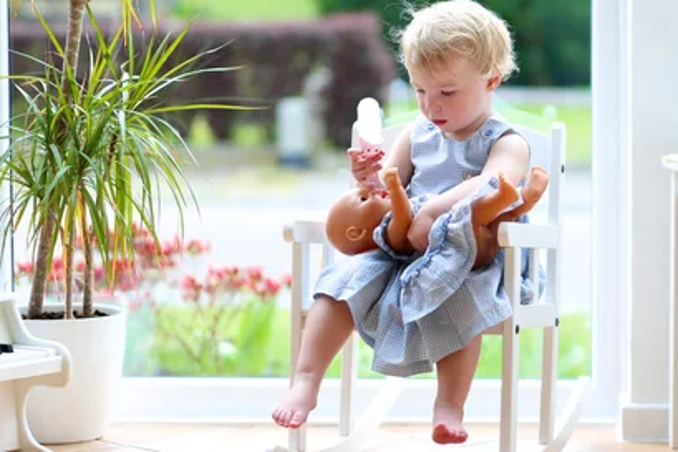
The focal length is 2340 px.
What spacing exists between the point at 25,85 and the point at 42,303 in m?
0.65

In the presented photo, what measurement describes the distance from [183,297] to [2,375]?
124 cm

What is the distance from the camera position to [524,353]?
18.0ft

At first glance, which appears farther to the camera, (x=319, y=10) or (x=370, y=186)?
(x=319, y=10)

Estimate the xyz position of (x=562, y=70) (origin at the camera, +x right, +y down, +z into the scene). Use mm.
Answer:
(518, -361, 5402)

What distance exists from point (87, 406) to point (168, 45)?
0.90m

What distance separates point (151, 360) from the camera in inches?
218

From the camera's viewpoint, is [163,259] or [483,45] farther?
[163,259]

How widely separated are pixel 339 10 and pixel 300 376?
1390 millimetres

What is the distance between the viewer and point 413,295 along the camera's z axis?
418cm

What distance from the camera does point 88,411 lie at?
16.3 ft

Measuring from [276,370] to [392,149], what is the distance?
94 centimetres

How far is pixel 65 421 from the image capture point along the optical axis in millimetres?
4943

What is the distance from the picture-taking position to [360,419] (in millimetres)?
4872

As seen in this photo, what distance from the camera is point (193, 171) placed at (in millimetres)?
5440

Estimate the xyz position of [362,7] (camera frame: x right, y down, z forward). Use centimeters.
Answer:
(5, -50, 536)

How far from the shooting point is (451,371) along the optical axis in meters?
4.16

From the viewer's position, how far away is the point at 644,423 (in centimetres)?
509

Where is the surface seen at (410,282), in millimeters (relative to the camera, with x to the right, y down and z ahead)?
(128, 101, 4209)

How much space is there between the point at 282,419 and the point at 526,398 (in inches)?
55.6

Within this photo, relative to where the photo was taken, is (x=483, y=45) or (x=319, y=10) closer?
(x=483, y=45)
